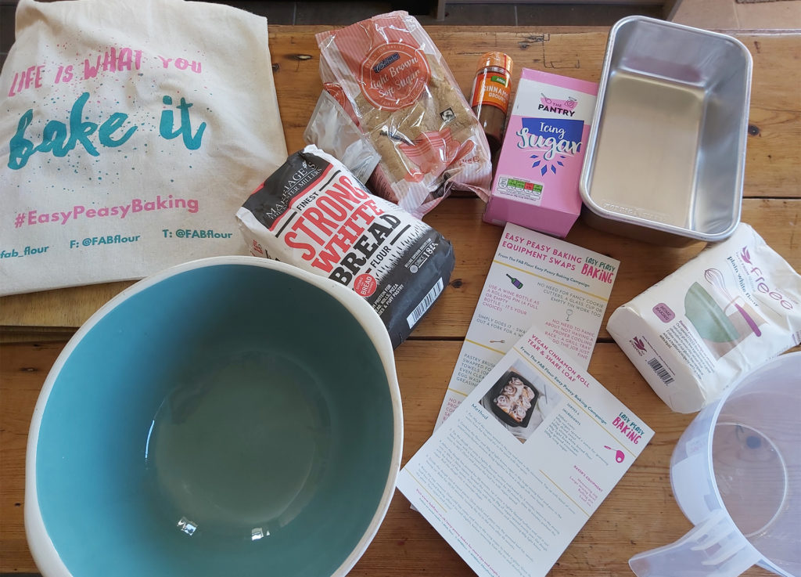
Please report the distance between the lens and the pink icing sugar box seen at <543, 155>. Tell me briefly.
57.5 centimeters, roughly.
Which of pixel <139, 449> and the cinnamon spice jar seen at <493, 95> is at the front, depth-wise? Tell me briefly.
Pixel <139, 449> is nearer.
Next: the aluminium loaf tin seen at <667, 135> or pixel <127, 431>, which is closer to the camera? Tell me briefly.
pixel <127, 431>
How far does the bag of light brown soft sugar seen at <406, 110> lie from the point of view of this shot? Tell me briefly.
Somewhere near 58.5 centimeters.
